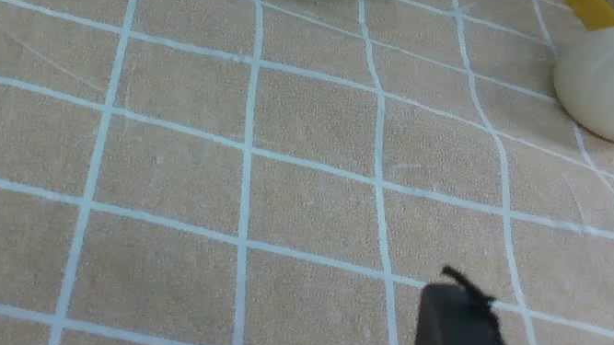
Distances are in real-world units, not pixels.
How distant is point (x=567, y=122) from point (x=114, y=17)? 19 cm
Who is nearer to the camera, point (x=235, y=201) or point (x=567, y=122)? point (x=235, y=201)
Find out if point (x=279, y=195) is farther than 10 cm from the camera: yes
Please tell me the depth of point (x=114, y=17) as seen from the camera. 28 cm
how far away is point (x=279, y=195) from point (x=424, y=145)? 7 cm
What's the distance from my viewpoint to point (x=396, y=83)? 32 cm
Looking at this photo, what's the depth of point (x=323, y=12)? 33 cm
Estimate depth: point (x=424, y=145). 31 cm
